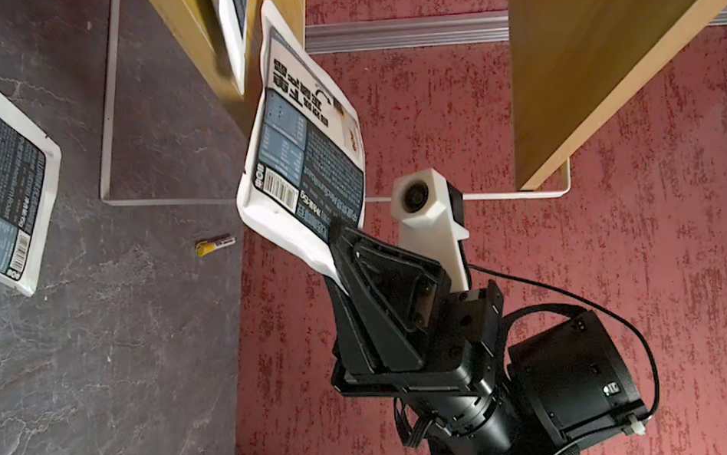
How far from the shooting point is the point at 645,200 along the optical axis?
0.873 meters

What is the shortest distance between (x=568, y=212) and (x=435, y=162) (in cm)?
22.4

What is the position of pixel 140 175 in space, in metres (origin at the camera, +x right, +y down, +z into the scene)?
(-0.212, -0.045, 0.473)

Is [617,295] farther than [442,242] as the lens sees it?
Yes

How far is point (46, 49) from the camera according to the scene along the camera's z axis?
0.340m

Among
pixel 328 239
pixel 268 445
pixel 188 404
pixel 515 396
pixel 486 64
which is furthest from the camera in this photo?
pixel 486 64

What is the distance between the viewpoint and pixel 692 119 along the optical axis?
0.900 metres

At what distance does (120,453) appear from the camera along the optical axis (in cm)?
41.3

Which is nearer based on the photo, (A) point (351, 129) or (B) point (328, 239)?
(B) point (328, 239)

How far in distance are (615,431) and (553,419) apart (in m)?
0.040

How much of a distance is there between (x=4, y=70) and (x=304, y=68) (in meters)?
0.189

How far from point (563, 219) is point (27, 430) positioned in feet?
2.580

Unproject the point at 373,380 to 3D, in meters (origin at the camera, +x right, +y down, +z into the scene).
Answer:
(0.004, 0.083, 0.295)

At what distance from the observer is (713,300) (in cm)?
83.4

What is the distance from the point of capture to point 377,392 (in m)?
0.306

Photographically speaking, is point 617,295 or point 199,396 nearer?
point 199,396

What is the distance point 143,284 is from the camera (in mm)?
469

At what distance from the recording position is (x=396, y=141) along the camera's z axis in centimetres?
91.1

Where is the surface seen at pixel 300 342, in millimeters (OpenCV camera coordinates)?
(-109, 179, 838)

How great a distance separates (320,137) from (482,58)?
745 millimetres

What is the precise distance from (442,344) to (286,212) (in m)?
0.111

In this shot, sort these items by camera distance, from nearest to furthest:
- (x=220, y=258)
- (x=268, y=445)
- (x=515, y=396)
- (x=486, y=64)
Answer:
(x=515, y=396)
(x=220, y=258)
(x=268, y=445)
(x=486, y=64)

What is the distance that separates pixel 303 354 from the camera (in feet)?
2.737
